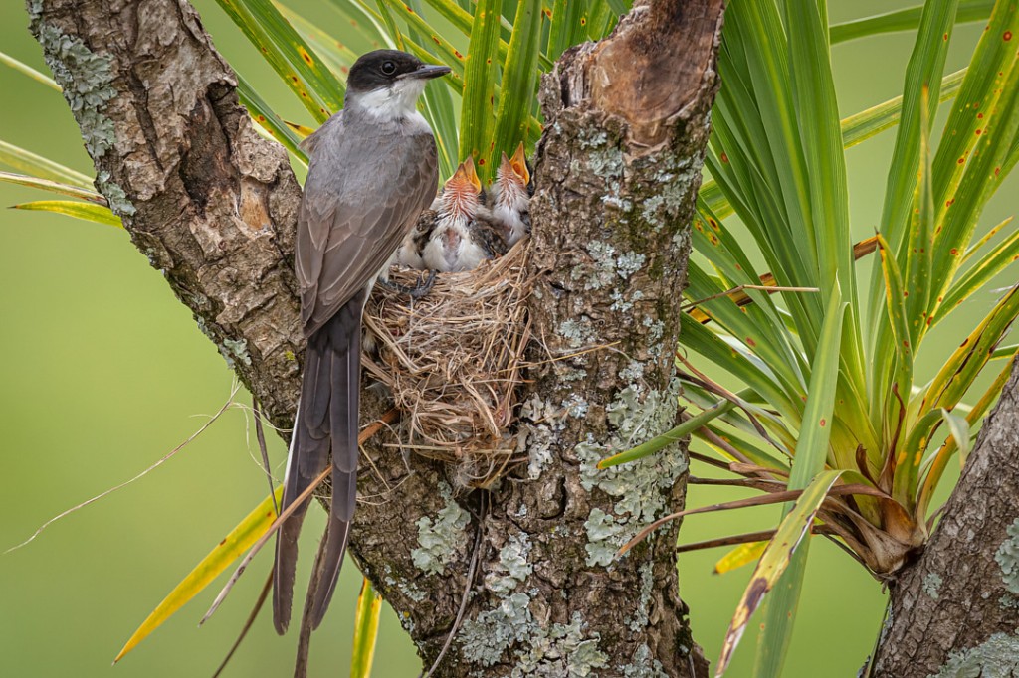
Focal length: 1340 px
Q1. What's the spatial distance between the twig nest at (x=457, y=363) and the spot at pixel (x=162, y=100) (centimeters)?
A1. Around 17.4 centimeters.

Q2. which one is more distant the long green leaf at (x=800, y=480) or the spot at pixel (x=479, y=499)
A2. The spot at pixel (x=479, y=499).

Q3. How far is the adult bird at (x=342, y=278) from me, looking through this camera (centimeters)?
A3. Around 60.1 centimeters.

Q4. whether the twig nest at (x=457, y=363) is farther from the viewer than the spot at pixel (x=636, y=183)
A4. Yes.

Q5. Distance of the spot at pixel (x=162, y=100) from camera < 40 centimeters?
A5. No.

